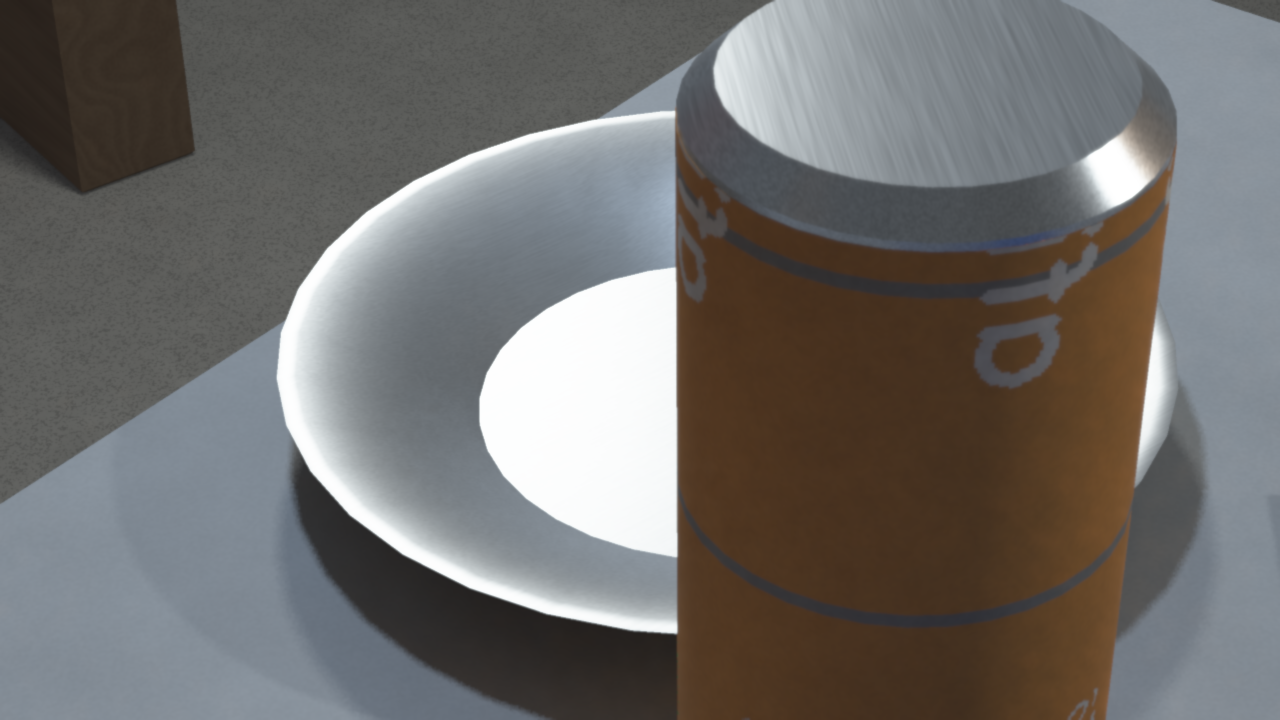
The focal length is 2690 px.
Input: What distance is point (x=13, y=515) from the camera at?
Output: 17.2 inches
Input: is the camera less than 38 inches away from point (x=132, y=535)
Yes or no?
Output: yes
Input: Is the camera more than 40 inches away from point (x=25, y=585)? Yes or no?
Output: no
Input: Tell me how far into the scene point (x=1136, y=374) sits, measured from the camera.
Output: 11.4 inches
Input: What depth does the camera see point (x=1162, y=283) at?
Output: 19.2 inches
